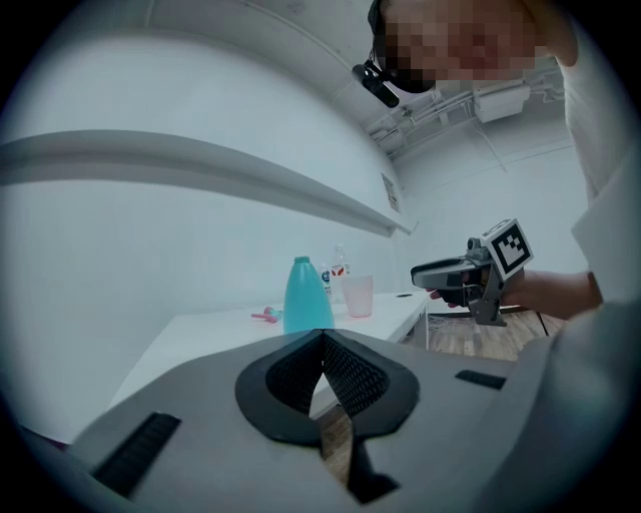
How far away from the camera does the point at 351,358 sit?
2.97 inches

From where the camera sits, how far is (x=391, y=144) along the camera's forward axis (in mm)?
2178

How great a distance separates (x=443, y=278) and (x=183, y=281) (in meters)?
0.81

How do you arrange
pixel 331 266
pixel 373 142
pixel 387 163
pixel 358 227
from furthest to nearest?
pixel 387 163
pixel 373 142
pixel 358 227
pixel 331 266

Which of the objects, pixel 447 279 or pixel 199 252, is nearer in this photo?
pixel 447 279

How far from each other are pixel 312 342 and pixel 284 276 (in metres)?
0.75

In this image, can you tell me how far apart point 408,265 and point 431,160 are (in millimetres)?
1884

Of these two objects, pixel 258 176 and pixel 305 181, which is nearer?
pixel 258 176

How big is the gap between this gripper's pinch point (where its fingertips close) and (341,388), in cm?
4.4

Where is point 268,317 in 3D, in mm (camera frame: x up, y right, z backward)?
(-160, -141, -373)

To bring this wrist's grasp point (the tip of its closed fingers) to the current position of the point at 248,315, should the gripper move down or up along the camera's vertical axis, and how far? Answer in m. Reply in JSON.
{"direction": "down", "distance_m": 0.147}

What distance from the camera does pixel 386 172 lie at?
202.8cm

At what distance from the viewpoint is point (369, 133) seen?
1.97 m

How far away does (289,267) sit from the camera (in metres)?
0.85

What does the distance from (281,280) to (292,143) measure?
2.807 feet

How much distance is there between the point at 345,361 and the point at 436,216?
2.77m

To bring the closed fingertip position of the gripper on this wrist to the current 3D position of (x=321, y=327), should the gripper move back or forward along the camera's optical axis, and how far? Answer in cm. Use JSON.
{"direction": "forward", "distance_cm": 9.4}

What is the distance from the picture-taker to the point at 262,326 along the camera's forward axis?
1.098ft

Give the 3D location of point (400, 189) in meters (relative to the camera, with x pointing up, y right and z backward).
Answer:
(1.197, 1.384, -2.382)

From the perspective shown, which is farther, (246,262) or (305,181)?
(305,181)

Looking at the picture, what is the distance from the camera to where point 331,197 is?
111.4 cm

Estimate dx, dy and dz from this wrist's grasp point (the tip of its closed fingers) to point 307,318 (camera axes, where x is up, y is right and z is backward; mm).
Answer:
(-31, -28, -90)

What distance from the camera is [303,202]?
3.293ft

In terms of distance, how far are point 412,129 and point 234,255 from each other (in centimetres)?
307.9

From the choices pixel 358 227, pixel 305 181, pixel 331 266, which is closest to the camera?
pixel 305 181

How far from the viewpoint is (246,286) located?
67.1 cm

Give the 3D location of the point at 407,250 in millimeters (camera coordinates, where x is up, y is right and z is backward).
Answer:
(96, 1333, -2188)
